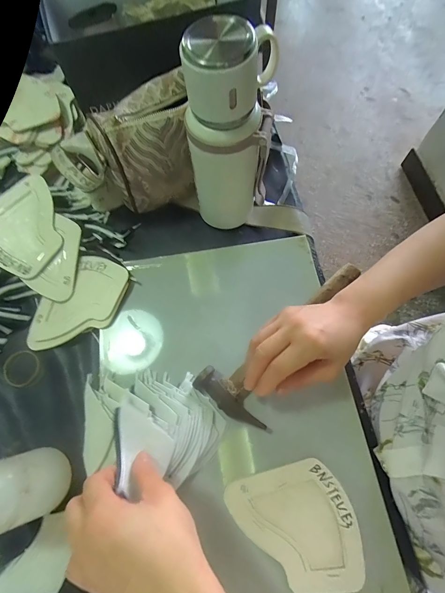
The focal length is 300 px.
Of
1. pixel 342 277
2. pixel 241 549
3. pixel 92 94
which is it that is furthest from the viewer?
pixel 92 94

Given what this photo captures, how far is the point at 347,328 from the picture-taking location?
29.5 centimetres

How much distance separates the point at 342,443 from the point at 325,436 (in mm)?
19

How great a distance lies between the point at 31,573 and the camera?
0.299m

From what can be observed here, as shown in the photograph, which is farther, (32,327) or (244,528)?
(32,327)

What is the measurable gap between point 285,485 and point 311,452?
0.043 m

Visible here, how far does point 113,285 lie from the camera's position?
393 mm

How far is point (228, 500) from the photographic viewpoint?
12.19 inches

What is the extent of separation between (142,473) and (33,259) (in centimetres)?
30.1

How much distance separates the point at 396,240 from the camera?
1329 millimetres

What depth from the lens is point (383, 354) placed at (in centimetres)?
41.8

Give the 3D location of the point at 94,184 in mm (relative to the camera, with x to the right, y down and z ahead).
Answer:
(-164, -144, 391)

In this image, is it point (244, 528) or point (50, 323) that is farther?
point (50, 323)

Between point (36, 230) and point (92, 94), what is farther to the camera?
point (92, 94)

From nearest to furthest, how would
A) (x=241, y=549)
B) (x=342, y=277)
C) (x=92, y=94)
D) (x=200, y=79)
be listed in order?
(x=200, y=79) → (x=241, y=549) → (x=342, y=277) → (x=92, y=94)

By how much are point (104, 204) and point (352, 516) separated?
50.7 cm

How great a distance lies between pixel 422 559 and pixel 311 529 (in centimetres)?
14.0

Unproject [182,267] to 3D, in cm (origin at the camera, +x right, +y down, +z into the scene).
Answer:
(-5.4, -3.9, 41.6)

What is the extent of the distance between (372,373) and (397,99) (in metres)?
2.190

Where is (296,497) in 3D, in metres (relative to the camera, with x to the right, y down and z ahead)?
(0.075, 0.205, 0.310)

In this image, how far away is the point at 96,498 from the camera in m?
0.229

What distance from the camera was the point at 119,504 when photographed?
0.750ft

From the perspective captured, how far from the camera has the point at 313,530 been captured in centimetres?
29.9
